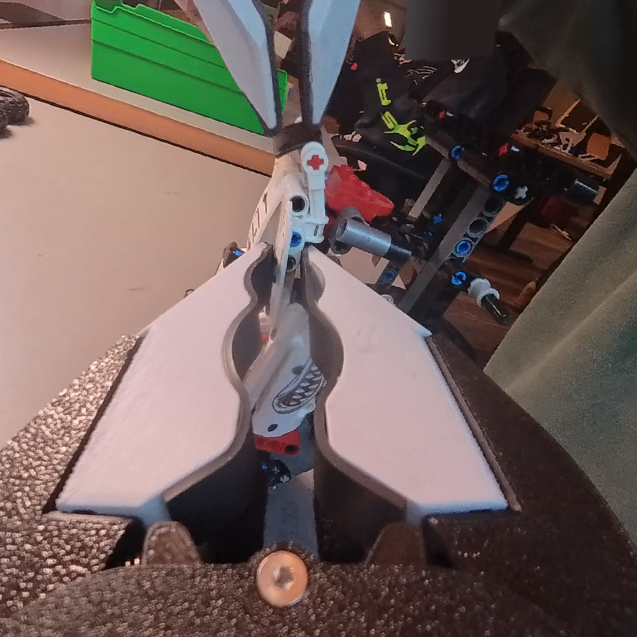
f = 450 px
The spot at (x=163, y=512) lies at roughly 6.4 cm from the camera.
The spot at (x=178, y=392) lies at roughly 8.2 cm from the camera.
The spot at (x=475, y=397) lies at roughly 8.5 cm from the camera.
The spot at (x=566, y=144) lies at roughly 352.1 cm from the camera.
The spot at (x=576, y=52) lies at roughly 31.3 cm from the camera.
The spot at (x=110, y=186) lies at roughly 44.4 cm from the camera.
